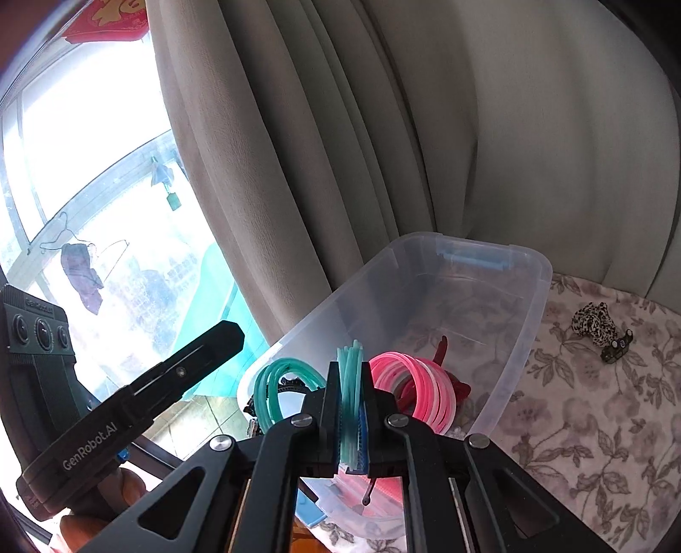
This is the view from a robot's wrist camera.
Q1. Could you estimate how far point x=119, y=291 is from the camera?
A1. around 898 millimeters

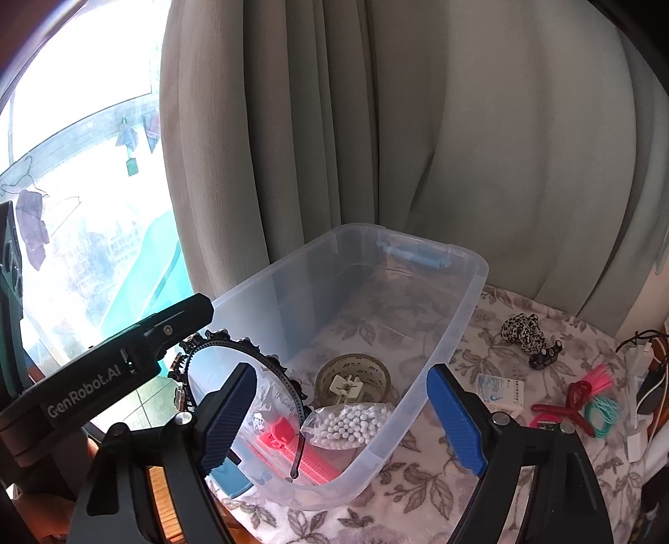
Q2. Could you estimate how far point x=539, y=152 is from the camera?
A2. around 261 millimeters

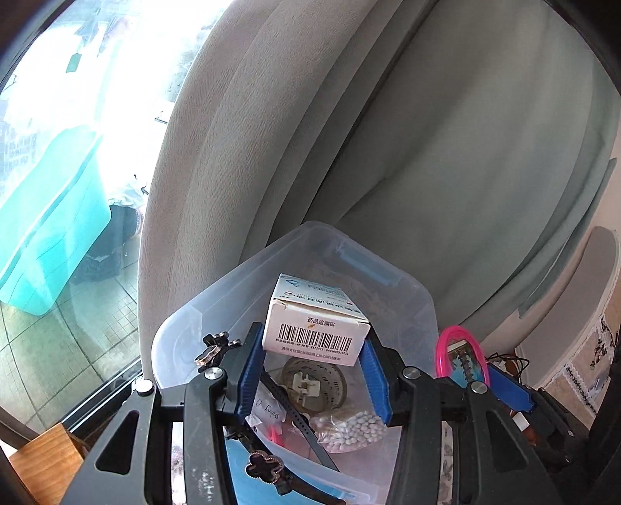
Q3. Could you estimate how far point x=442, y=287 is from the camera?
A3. around 505 millimeters

